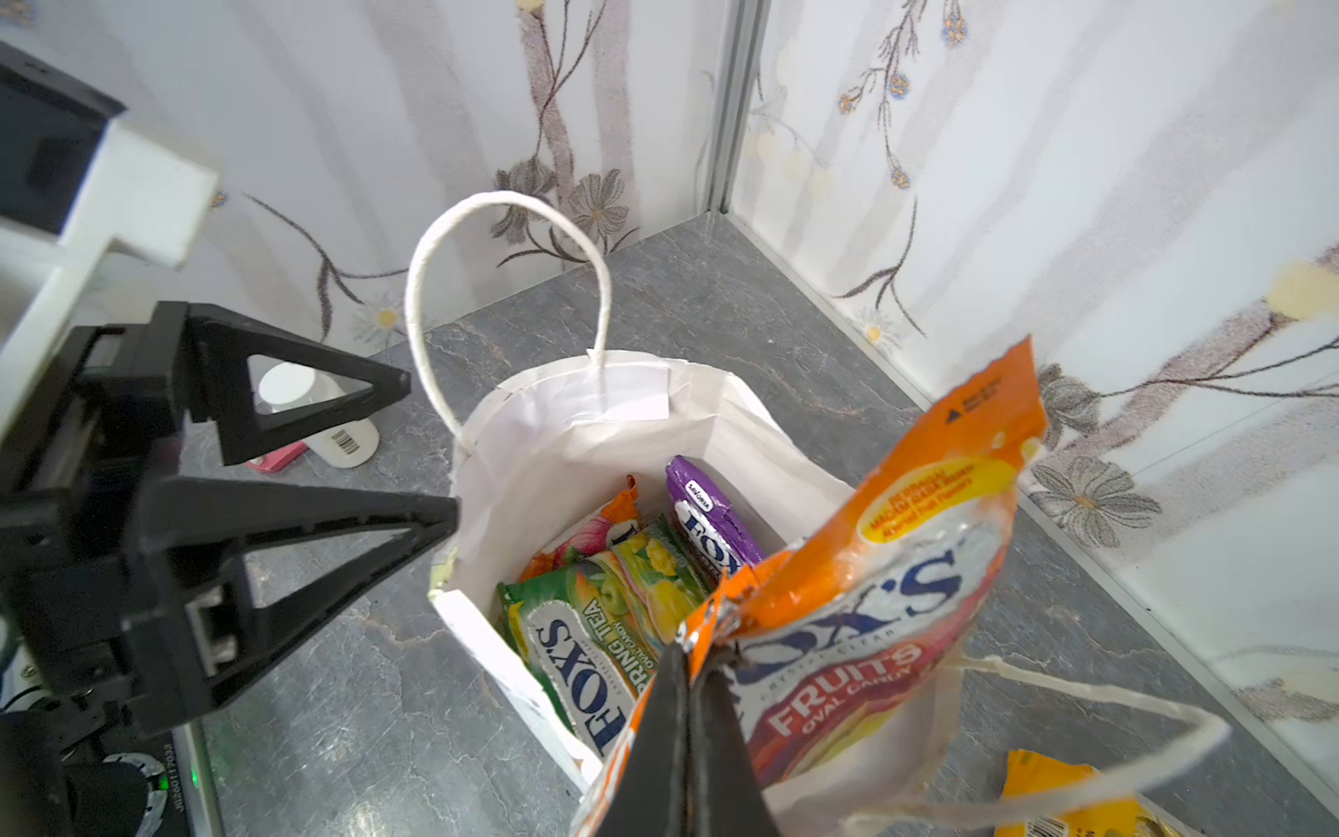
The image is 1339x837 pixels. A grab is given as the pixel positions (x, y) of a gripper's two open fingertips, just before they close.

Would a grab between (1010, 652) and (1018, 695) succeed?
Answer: Yes

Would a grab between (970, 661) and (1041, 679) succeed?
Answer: No

